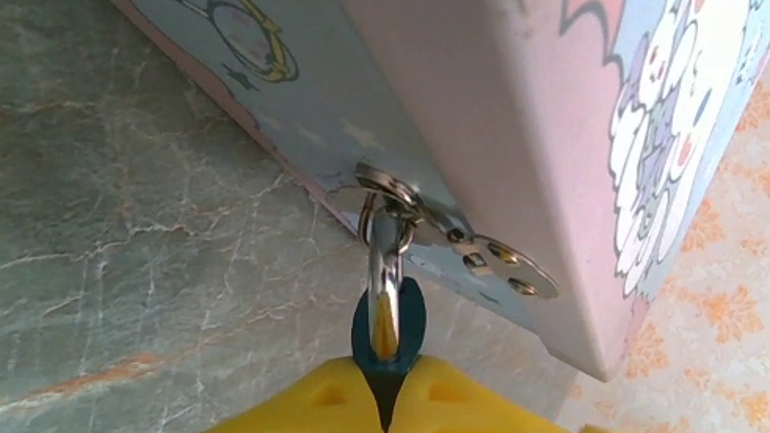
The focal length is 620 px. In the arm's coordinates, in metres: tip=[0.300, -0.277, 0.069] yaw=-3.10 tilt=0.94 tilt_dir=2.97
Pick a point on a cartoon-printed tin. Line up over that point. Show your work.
Cartoon-printed tin: pixel (501, 3)
Going straight down, the gripper lands at: (156, 247)
Gap right in the picture ~ 0.000 m
Gap up in the picture ~ 0.065 m
Picture right, in the arm's axes = (cos(yaw), sin(yaw)) = (cos(-3.10), sin(-3.10)) = (-0.999, -0.042)
Picture up, in the arm's axes = (-sin(yaw), cos(yaw)) = (0.042, -0.999)
Move = gap right * picture right + gap up * picture up = 0.000 * (-0.999, -0.042) + 0.065 * (0.042, -0.999) = (0.003, -0.065) m
Goal = tip + move = (0.300, -0.277) + (0.003, -0.065) = (0.303, -0.342) m
Length of the move = sqrt(0.003**2 + (-0.065)**2) = 0.065 m
Lined up before moving (within 0.02 m)? 0.065 >= 0.02, so no
